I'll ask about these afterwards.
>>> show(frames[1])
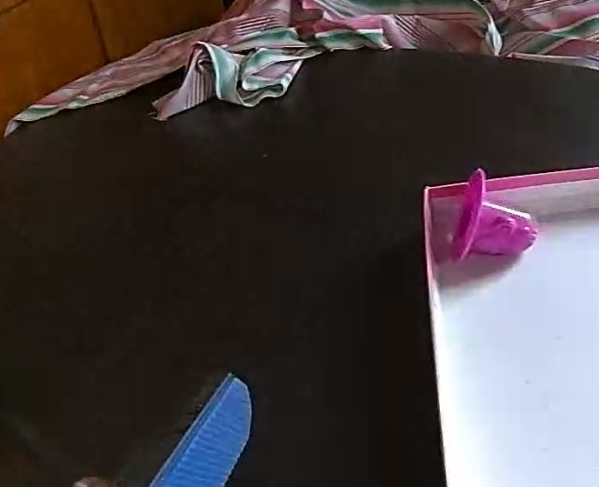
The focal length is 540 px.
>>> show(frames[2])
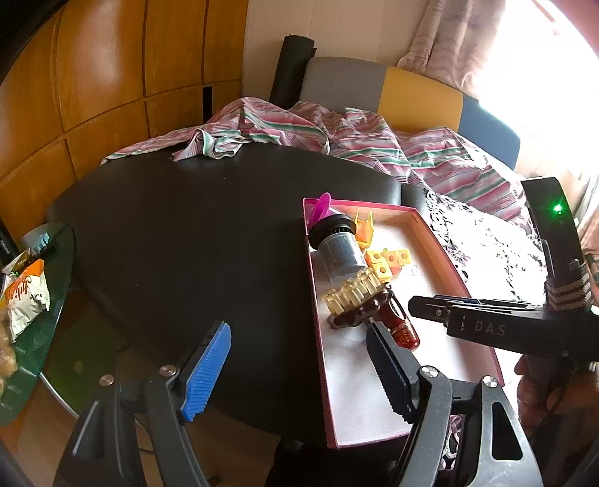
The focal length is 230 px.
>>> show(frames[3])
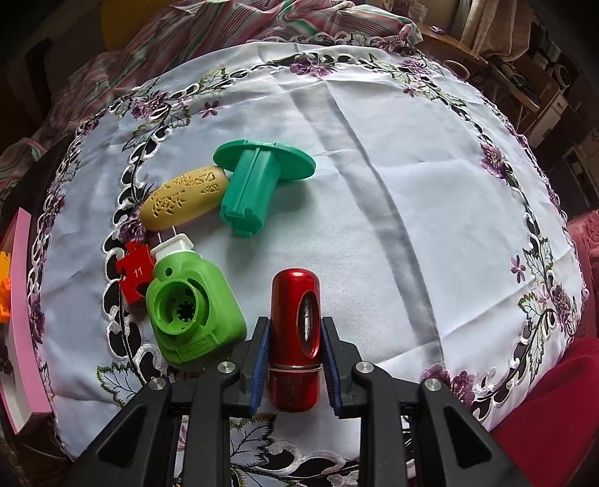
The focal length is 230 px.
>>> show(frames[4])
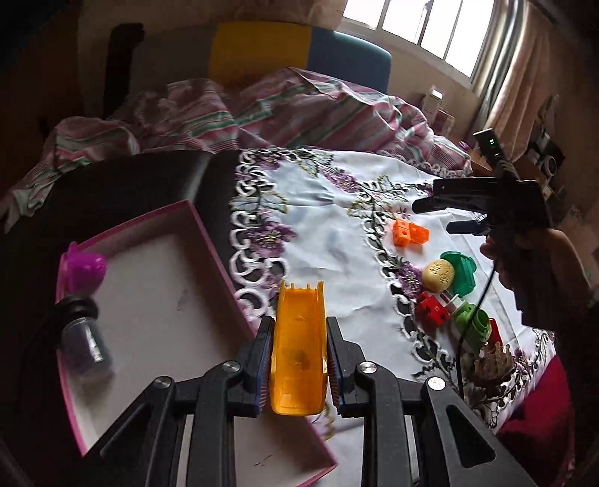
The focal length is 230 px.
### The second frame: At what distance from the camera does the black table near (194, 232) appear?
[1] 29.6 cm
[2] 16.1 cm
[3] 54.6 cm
1

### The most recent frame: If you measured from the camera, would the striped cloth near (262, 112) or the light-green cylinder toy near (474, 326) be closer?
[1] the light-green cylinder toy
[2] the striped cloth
1

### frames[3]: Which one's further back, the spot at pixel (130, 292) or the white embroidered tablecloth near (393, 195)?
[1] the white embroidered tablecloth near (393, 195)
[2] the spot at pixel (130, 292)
1

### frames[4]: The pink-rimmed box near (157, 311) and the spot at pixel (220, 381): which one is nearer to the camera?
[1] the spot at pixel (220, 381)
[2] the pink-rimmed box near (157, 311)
1

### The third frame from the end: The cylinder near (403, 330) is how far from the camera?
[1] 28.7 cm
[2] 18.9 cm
2

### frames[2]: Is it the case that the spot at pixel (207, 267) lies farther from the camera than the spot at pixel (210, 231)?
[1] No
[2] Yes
1

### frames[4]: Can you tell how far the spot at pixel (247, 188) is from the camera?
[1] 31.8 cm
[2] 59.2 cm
1

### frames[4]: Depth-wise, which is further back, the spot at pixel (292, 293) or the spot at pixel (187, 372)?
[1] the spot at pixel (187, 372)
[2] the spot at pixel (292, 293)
1

